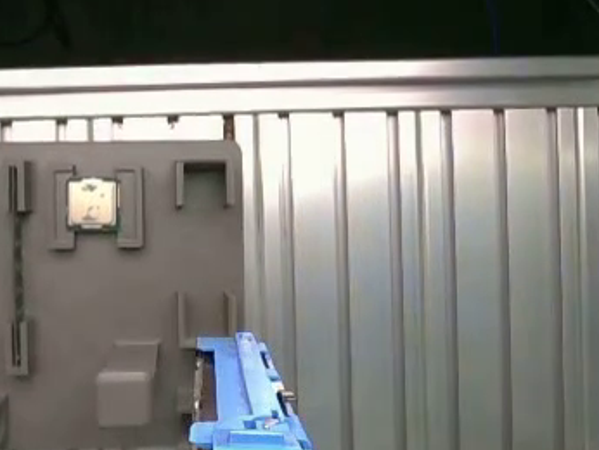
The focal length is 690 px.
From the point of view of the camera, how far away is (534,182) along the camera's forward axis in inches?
21.07

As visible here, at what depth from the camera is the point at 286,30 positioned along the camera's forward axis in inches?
53.36

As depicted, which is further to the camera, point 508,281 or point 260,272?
point 508,281

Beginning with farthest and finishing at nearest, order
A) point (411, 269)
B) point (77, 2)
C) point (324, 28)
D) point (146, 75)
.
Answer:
point (324, 28)
point (77, 2)
point (411, 269)
point (146, 75)

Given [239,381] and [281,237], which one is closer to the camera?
[239,381]

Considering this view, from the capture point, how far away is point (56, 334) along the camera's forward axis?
0.46 m

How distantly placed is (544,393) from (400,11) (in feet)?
3.34

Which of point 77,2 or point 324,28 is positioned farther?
point 324,28

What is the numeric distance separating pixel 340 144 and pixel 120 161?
0.16 meters

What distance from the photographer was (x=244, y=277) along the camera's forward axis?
1.634ft

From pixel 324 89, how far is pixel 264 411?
1.242 feet

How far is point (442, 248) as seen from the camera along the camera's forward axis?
523 mm

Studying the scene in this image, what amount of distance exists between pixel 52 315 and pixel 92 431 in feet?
0.29

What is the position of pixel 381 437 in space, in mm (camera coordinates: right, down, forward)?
(59, 157, 515)

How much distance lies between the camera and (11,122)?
1.539 ft

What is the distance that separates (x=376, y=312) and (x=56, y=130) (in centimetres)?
26.7

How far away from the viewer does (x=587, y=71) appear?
0.54m

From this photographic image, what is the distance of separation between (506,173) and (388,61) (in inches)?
4.78

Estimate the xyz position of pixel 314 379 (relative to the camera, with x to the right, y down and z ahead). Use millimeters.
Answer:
(10, 113, 506)

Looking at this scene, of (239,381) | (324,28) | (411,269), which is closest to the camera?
(239,381)

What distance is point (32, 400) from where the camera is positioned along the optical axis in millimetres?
462

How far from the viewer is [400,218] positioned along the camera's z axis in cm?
51.7

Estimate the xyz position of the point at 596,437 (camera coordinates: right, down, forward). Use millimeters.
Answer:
(222, 160, 544)
